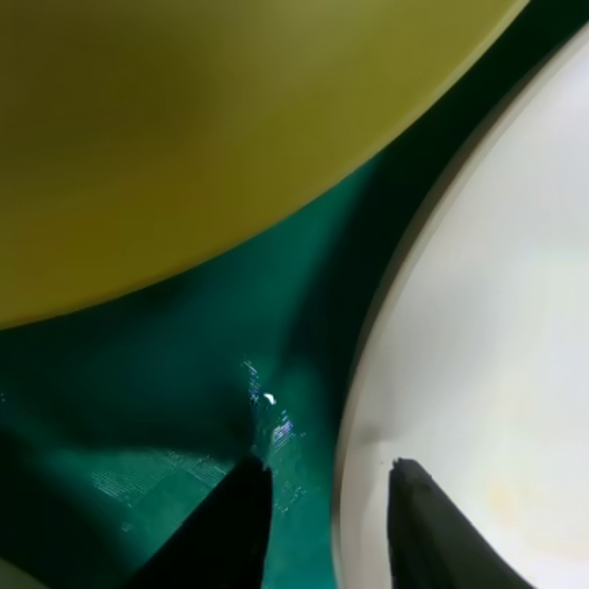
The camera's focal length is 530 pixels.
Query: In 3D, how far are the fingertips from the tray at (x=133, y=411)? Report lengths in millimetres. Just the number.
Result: 36
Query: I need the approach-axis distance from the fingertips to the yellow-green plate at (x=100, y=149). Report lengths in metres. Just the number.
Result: 0.005
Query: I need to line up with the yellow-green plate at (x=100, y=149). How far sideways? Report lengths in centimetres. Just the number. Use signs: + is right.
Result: -3.1
